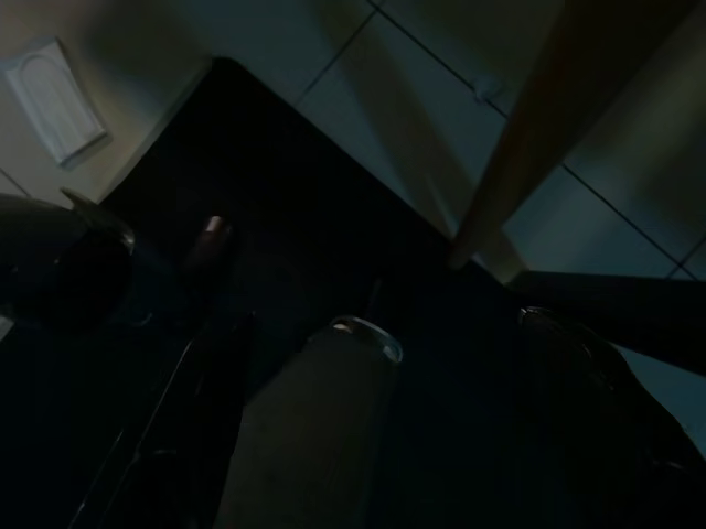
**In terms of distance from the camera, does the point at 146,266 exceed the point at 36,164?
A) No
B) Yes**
A) No

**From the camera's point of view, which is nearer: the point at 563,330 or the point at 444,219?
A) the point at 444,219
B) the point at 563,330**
B) the point at 563,330

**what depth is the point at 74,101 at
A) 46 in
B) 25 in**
B) 25 in

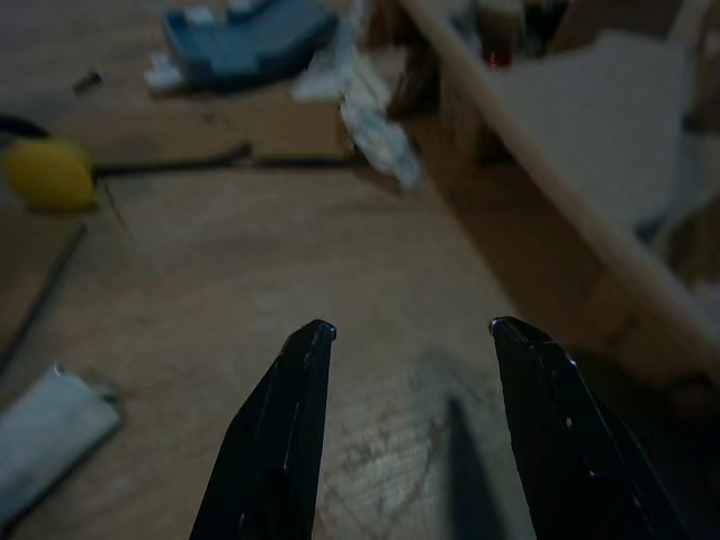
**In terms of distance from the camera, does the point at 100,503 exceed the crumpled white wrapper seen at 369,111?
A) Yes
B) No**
B) No

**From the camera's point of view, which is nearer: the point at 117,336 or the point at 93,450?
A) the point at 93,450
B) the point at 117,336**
A) the point at 93,450

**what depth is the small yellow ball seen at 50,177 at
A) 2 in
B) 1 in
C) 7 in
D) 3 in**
C) 7 in

